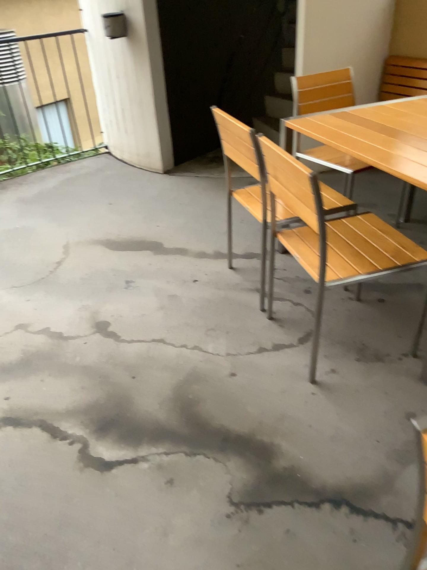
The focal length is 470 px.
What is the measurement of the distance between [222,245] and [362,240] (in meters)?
1.10

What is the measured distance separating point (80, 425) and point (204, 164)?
2816 mm

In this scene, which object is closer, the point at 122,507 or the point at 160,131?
the point at 122,507

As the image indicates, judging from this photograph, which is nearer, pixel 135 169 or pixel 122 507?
pixel 122 507

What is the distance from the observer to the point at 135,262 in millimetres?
2701

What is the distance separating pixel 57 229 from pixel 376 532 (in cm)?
255

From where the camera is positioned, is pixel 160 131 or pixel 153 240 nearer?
pixel 153 240

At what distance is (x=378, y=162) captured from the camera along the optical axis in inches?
70.2

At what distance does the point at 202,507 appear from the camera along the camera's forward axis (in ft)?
4.66

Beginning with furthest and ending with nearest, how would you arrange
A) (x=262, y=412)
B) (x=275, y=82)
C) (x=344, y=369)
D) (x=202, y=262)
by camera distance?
(x=275, y=82) > (x=202, y=262) > (x=344, y=369) > (x=262, y=412)

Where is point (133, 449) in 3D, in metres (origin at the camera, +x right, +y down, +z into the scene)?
(-0.27, 0.58, 1.61)

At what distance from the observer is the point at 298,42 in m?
3.18

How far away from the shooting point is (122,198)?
350 centimetres

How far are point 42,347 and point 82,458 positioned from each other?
2.21 ft

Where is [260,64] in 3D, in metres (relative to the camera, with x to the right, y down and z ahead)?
(0.44, -1.98, 4.37)

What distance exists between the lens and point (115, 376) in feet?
6.28

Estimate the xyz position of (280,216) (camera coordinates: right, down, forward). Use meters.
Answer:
(0.28, -0.26, 1.93)

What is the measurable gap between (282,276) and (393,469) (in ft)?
3.72

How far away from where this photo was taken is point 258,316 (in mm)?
2213

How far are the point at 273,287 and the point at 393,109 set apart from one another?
1075mm

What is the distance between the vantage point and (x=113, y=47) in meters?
3.78

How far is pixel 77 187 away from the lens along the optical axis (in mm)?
3730

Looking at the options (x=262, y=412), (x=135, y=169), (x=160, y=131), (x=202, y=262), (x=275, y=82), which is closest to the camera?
(x=262, y=412)
